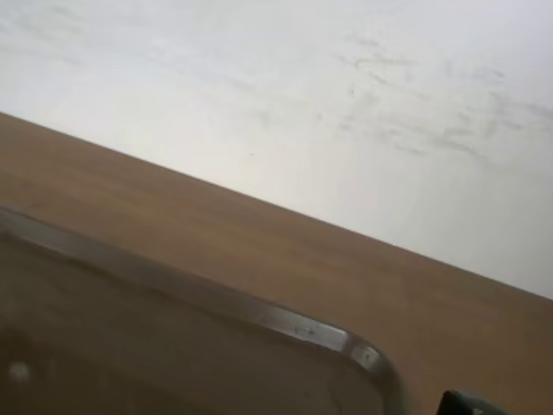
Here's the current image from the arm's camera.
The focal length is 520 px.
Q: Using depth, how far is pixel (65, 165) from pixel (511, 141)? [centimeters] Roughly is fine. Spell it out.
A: forty-nine centimetres
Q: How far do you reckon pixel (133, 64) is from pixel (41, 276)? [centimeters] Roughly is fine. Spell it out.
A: thirty-two centimetres
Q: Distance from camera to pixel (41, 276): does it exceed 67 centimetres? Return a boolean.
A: false
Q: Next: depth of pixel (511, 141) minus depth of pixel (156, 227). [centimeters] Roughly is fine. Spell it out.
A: nine centimetres
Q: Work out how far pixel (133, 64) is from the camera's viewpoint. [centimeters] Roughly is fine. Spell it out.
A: sixty centimetres
